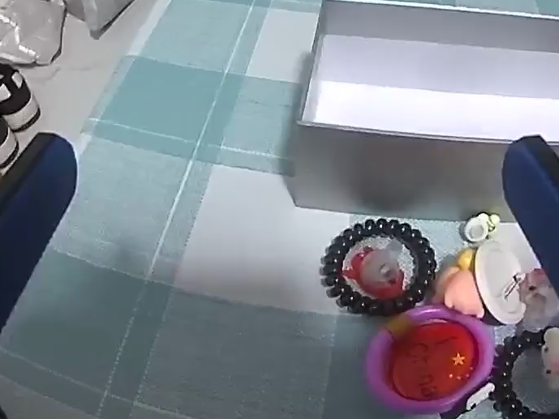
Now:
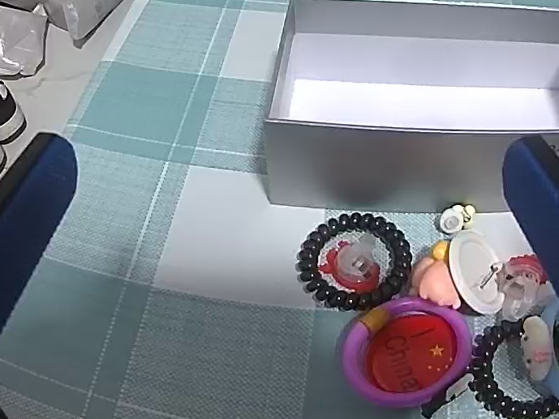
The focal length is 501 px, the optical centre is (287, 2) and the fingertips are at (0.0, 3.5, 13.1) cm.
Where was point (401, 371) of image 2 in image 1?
[422, 378]
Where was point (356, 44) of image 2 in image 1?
[392, 48]
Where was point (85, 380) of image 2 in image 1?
[101, 379]
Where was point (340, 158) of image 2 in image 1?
[367, 163]
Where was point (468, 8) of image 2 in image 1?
[496, 16]
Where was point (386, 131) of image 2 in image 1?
[414, 138]
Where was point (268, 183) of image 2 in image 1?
[295, 186]
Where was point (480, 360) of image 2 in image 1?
[500, 369]
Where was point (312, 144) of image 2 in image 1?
[340, 148]
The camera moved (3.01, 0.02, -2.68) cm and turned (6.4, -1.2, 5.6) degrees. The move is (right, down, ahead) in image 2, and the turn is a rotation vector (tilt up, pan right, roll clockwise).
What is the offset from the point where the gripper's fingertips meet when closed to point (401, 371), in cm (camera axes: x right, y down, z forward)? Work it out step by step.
Same point in image 1: (422, 378)
Lens distortion: too large to triangulate
Depth by eye ≈ 15.8 cm
Right of the camera ≈ 4.6 cm
Down from the camera ≈ 14.9 cm
From the fingertips = (right, down, depth) - fingertips = (4.6, 14.9, 15.8) - (0.0, 3.5, 13.1) = (4.6, 11.4, 2.7) cm
If I closed now, would that point be between the fingertips? no
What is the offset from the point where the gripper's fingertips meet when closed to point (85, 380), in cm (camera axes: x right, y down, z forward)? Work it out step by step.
Same point in image 1: (101, 379)
Lens distortion: too large to triangulate
Depth by eye ≈ 15.3 cm
Right of the camera ≈ -8.5 cm
Down from the camera ≈ 16.0 cm
From the fingertips = (right, down, depth) - fingertips = (-8.5, 16.0, 15.3) - (0.0, 3.5, 13.1) = (-8.5, 12.5, 2.2) cm
If I closed now, would that point be between the fingertips? no
